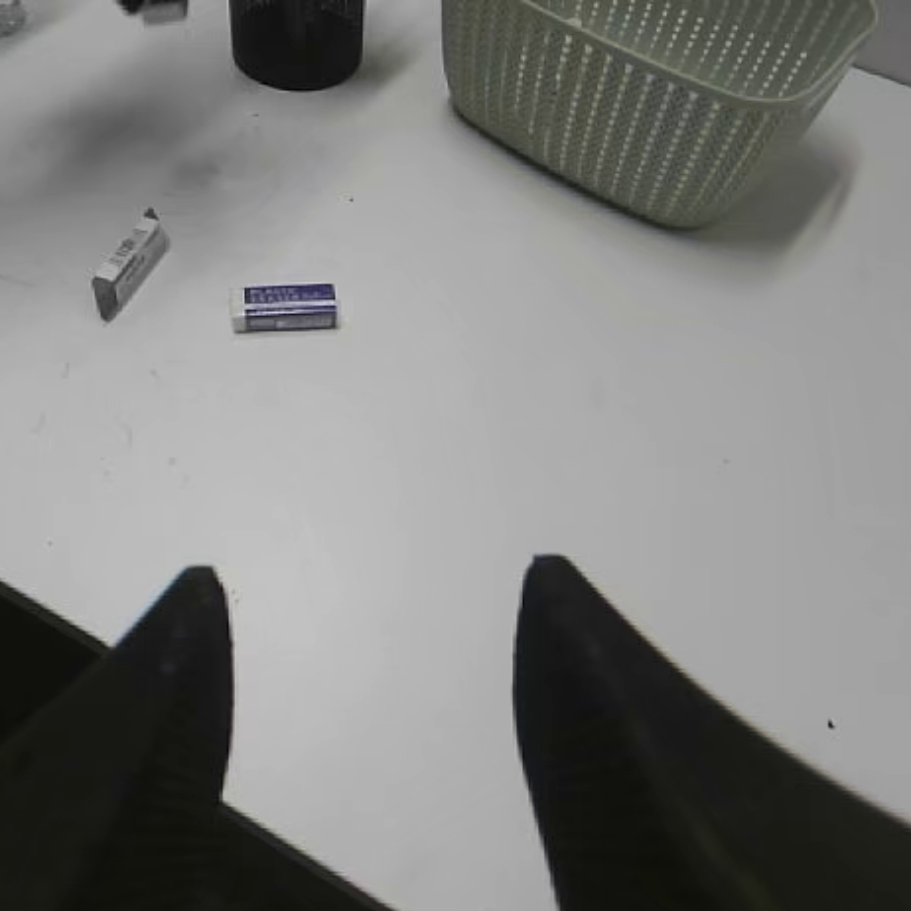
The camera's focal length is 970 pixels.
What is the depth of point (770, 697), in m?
0.35
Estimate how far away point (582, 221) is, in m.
0.50
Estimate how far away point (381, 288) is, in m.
0.46
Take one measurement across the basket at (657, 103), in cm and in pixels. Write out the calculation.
True size ≈ 18.0 cm
Opposite edges: (462, 113), (817, 113)
Size in pixels = 817 - 462 = 355 px
